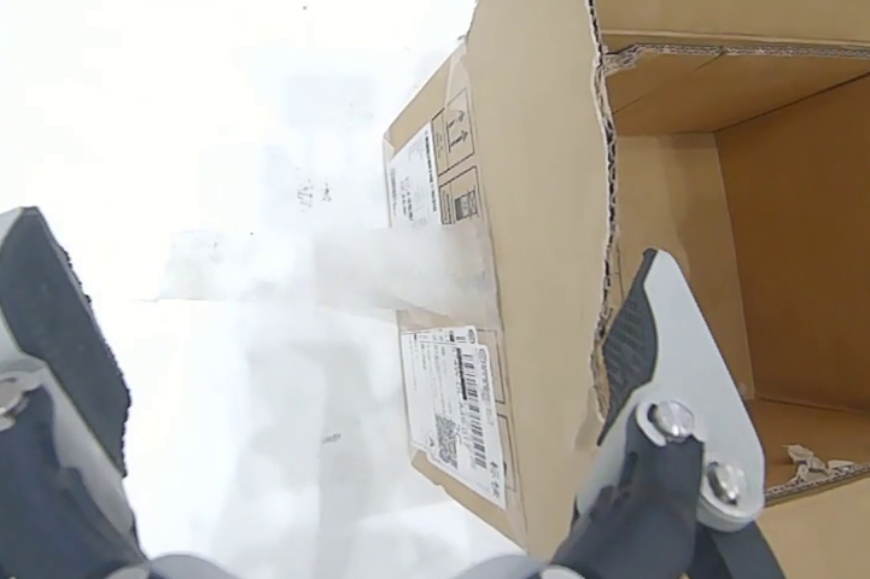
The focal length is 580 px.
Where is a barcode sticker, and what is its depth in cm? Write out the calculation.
Pixel: (450, 392)
Edges: (442, 328), (460, 481)
Span in the image = sqrt((460 - 442)^2 + (481 - 328)^2) = 154 px
Actual span: about 7.6 cm
Depth = focal length * actual span / span in the image = 580 * 7.6 / 154 = 28.6 cm
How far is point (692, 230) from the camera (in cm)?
46.8
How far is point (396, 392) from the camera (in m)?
0.398
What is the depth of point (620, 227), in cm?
45.4
